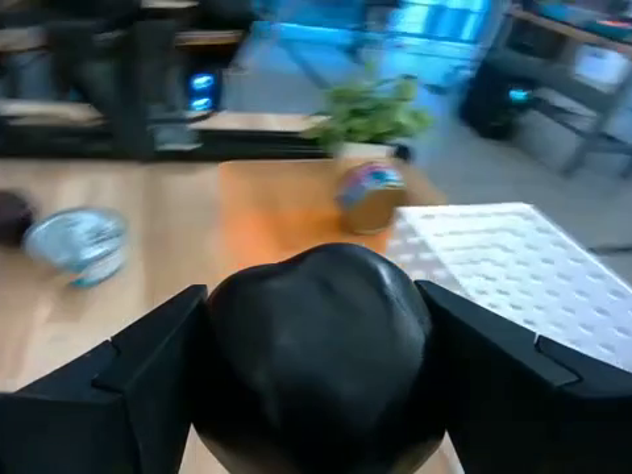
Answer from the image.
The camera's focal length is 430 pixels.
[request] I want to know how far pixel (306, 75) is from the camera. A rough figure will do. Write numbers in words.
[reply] three hundred seventy-one centimetres
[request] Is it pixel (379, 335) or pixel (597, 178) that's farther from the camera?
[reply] pixel (597, 178)
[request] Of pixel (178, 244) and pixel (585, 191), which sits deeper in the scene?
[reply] pixel (585, 191)
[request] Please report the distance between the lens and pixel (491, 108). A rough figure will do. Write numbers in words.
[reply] three hundred twenty-seven centimetres
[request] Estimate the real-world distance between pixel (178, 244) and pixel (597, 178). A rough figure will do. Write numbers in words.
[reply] three hundred thirty-eight centimetres
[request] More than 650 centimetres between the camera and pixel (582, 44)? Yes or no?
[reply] no
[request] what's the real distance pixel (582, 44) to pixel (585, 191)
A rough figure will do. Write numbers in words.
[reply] one hundred six centimetres
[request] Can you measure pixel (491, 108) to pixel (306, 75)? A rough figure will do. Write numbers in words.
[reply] one hundred fifty-two centimetres
